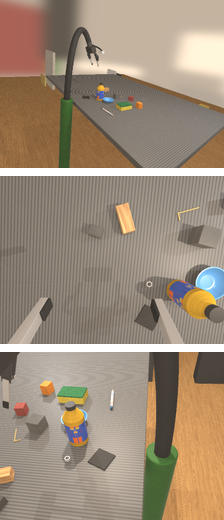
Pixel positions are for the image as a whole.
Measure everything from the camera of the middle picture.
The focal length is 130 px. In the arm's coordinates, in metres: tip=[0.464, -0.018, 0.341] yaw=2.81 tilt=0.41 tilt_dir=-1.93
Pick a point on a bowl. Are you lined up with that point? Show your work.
Bowl: at (211, 281)
Spot straight below the gripper: (108, 265)
Error right in the image ≈ 0.297 m
Error up in the image ≈ -0.043 m
Image right, in the arm's axes = (cos(yaw), sin(yaw)) = (cos(2.81), sin(2.81)) = (-0.946, 0.326)
Image up, in the arm's axes = (-sin(yaw), cos(yaw)) = (-0.326, -0.946)
Move = error right · image right + error up · image up = 0.297 · (-0.946, 0.326) + (-0.043) · (-0.326, -0.946) = (-0.267, 0.138) m
Target = tip + move = (0.464, -0.018) + (-0.267, 0.138) = (0.197, 0.120) m
Distance to move = √((-0.267)² + 0.138²) = 0.301 m
Lined up (within 0.02 m)? 0.301 ≥ 0.02, so no
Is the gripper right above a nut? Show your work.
Nut: at (150, 284)
Spot straight below the gripper: (108, 265)
Error right in the image ≈ 0.120 m
Error up in the image ≈ -0.054 m
Image right, in the arm's axes = (cos(yaw), sin(yaw)) = (cos(2.81), sin(2.81)) = (-0.946, 0.326)
Image up, in the arm's axes = (-sin(yaw), cos(yaw)) = (-0.326, -0.946)
Move = error right · image right + error up · image up = 0.120 · (-0.946, 0.326) + (-0.054) · (-0.326, -0.946) = (-0.096, 0.090) m
Target = tip + move = (0.464, -0.018) + (-0.096, 0.090) = (0.368, 0.072) m
Distance to move = √((-0.096)² + 0.090²) = 0.132 m
Lined up (within 0.02 m)? 0.132 ≥ 0.02, so no
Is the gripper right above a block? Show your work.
Block: at (95, 231)
Spot straight below the gripper: (108, 265)
Error right in the image ≈ -0.032 m
Error up in the image ≈ 0.095 m
Image right, in the arm's axes = (cos(yaw), sin(yaw)) = (cos(2.81), sin(2.81)) = (-0.946, 0.326)
Image up, in the arm's axes = (-sin(yaw), cos(yaw)) = (-0.326, -0.946)
Move = error right · image right + error up · image up = -0.032 · (-0.946, 0.326) + 0.095 · (-0.326, -0.946) = (-0.001, -0.100) m
Target = tip + move = (0.464, -0.018) + (-0.001, -0.100) = (0.463, -0.118) m
Distance to move = √((-0.001)² + (-0.100)²) = 0.100 m
Lined up (within 0.02 m)? 0.100 ≥ 0.02, so no
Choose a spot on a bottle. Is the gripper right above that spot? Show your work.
Bottle: at (195, 300)
Spot straight below the gripper: (108, 265)
Error right in the image ≈ 0.181 m
Error up in the image ≈ -0.057 m
Image right, in the arm's axes = (cos(yaw), sin(yaw)) = (cos(2.81), sin(2.81)) = (-0.946, 0.326)
Image up, in the arm's axes = (-sin(yaw), cos(yaw)) = (-0.326, -0.946)
Move = error right · image right + error up · image up = 0.181 · (-0.946, 0.326) + (-0.057) · (-0.326, -0.946) = (-0.153, 0.113) m
Target = tip + move = (0.464, -0.018) + (-0.153, 0.113) = (0.311, 0.095) m
Distance to move = √((-0.153)² + 0.113²) = 0.190 m
Lined up (within 0.02 m)? 0.190 ≥ 0.02, so no
